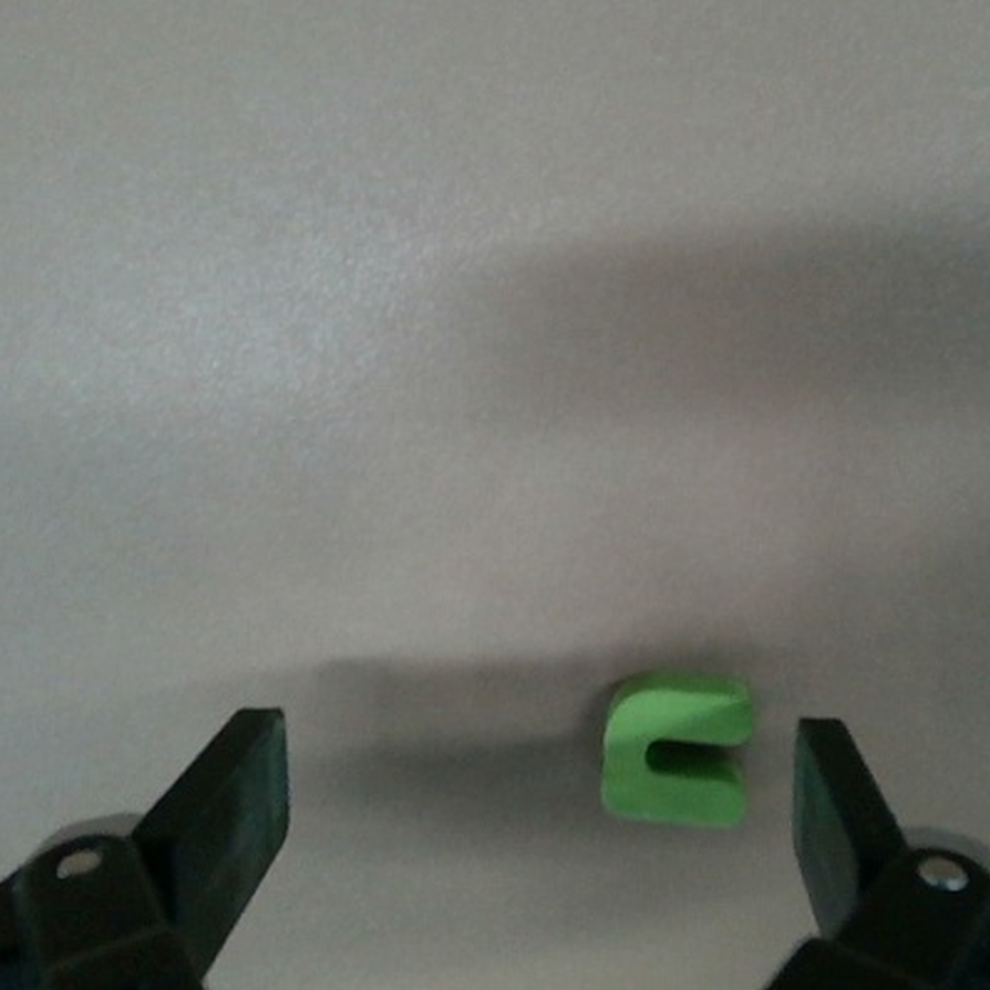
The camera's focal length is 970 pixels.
Operator: Determine the displacement, expressed in the gripper frame, that brings the fingertips to the small green letter. (in millimetres)
Robot: Looks like 24 millimeters right, 3 millimeters up and 1 millimeter forward.
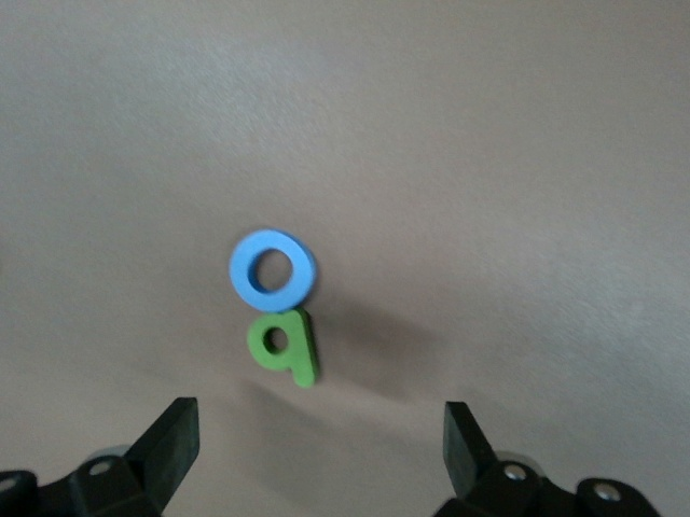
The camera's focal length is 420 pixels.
Operator: Determine the displacement, expressed in the gripper frame, that brings the fingertips to the green letter. (in millimetres)
Robot: Looks like 16 millimeters left, 26 millimeters up and 14 millimeters forward.
